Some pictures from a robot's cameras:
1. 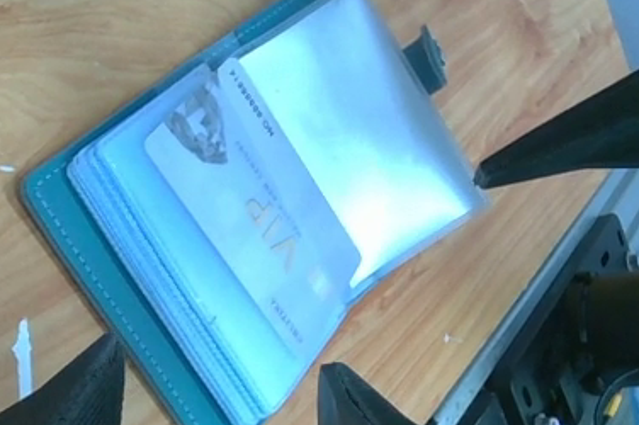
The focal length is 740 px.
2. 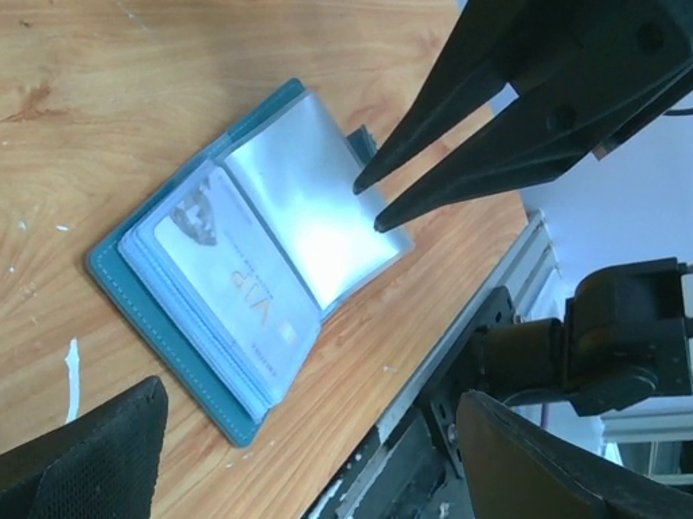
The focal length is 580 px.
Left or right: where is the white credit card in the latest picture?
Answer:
left
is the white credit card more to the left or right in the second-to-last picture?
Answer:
left
